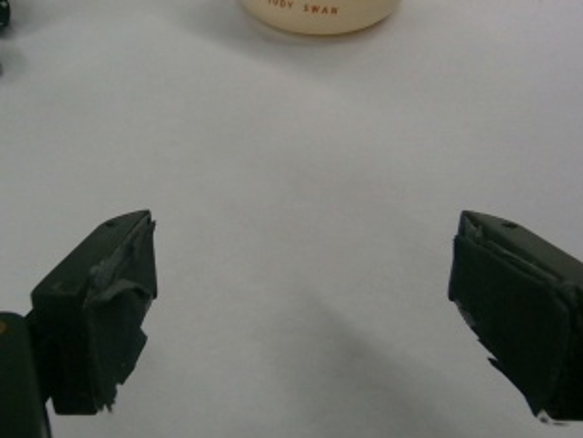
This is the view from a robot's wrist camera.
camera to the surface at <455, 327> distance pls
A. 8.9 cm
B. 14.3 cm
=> B
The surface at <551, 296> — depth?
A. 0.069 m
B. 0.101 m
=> A
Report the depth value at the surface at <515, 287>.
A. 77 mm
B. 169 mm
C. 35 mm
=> A
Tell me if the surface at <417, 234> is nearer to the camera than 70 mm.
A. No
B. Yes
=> A
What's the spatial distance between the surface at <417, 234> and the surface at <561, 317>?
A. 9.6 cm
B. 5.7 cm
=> A
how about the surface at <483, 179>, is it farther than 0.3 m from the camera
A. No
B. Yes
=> A
